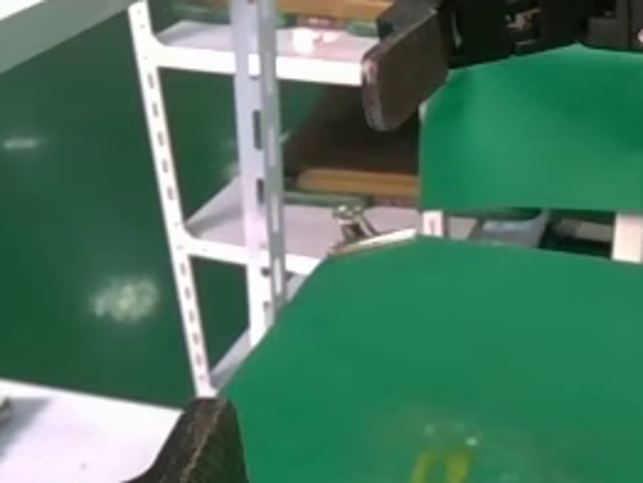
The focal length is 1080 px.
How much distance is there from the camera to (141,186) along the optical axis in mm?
3295

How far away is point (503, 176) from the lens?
5.050ft

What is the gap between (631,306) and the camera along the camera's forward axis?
0.786 m

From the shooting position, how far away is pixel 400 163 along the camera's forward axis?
1.987m

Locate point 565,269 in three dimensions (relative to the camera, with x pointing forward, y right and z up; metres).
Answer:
(0.842, 0.195, -0.022)

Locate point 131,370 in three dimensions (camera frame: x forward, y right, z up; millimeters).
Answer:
(2456, -408, -291)

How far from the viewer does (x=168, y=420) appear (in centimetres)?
89.4

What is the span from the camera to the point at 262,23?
690mm

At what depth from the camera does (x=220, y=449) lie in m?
0.146

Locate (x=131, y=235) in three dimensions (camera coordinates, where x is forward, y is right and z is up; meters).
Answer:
(3.024, -0.492, 0.008)

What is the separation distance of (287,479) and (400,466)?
0.220 feet

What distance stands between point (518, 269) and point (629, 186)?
75.9 cm

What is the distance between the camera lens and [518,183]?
5.061ft

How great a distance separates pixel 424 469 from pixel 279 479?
3.35 inches

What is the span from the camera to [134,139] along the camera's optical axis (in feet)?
11.863
